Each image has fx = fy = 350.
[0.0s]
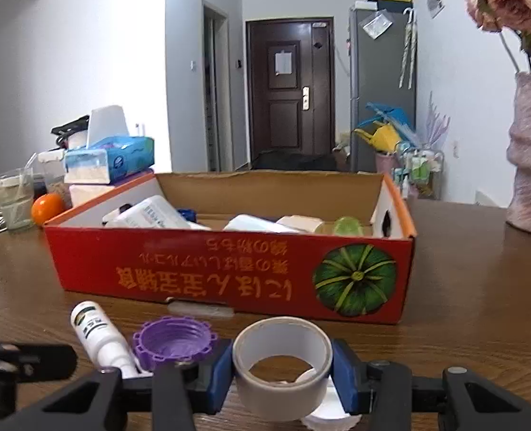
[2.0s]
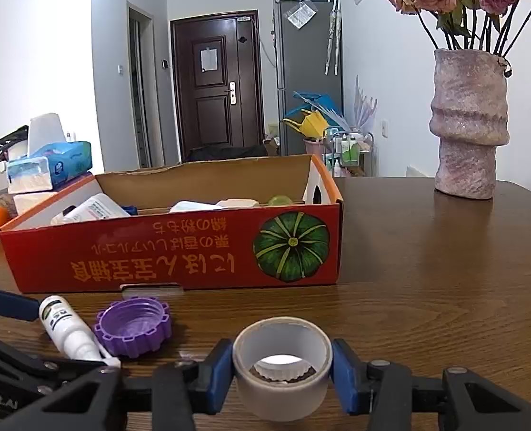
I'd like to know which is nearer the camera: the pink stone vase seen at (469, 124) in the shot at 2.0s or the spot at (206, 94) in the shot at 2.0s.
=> The pink stone vase seen at (469, 124) in the shot at 2.0s.
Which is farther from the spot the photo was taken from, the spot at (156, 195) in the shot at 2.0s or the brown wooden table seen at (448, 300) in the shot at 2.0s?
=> The spot at (156, 195) in the shot at 2.0s.
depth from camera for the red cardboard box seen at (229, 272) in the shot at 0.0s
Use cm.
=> About 26.2 centimetres.
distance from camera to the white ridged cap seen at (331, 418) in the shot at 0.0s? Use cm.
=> About 15.1 centimetres.
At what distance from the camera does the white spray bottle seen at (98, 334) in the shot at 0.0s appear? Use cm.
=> About 20.4 centimetres.
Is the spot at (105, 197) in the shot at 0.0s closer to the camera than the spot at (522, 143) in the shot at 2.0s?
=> Yes.
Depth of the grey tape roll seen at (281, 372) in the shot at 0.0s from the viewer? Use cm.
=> About 20.6 centimetres.
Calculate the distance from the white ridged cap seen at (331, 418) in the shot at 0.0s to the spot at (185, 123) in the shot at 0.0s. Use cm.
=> About 321.2 centimetres.
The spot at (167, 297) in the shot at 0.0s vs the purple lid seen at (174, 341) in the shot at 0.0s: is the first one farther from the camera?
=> Yes.
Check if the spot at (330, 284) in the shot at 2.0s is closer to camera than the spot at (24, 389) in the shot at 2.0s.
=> No.
